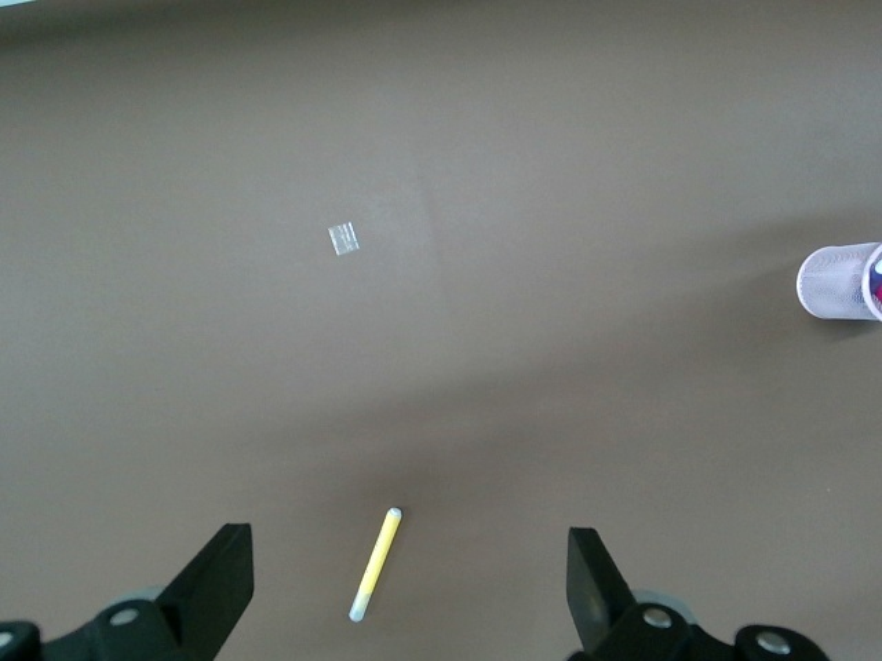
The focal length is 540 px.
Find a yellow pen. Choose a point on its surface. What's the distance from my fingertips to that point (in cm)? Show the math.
Where the fingertips would meet: pixel (411, 538), depth ≈ 16.4 cm
Yellow pen: pixel (375, 565), depth ≈ 57.9 cm
Forward = object depth - fingertip depth = 57.9 - 16.4 = 41.5 cm
Right of the fingertips ≈ -6.6 cm
Down from the fingertips ≈ 18.7 cm
Total distance = √(forward² + right² + down²) = √(41.5² + (-6.6)² + 18.7²) = 46.0 cm
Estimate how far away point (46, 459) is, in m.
0.556
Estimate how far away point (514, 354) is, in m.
0.577
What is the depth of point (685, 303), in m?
0.583
